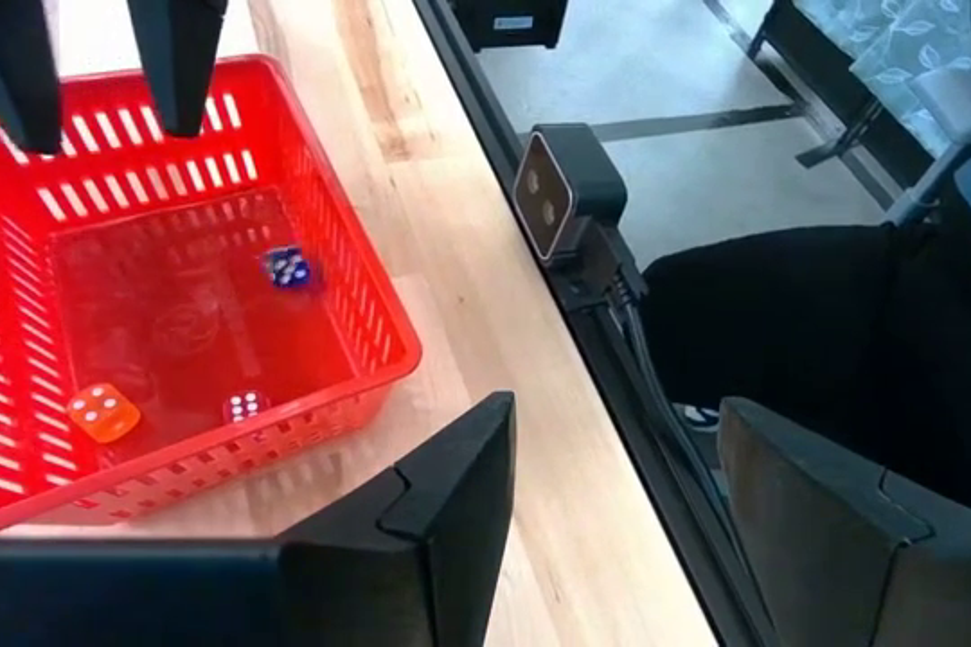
**Question:** quick one: does the orange die at (103,412) move right or left to get to the blue die at (286,266)?
a. right b. left
**Answer:** a

**Question:** What horizontal direction, left or right, takes the blue die at (286,266) to the basket at (135,304) in this picture?
a. right b. left
**Answer:** b

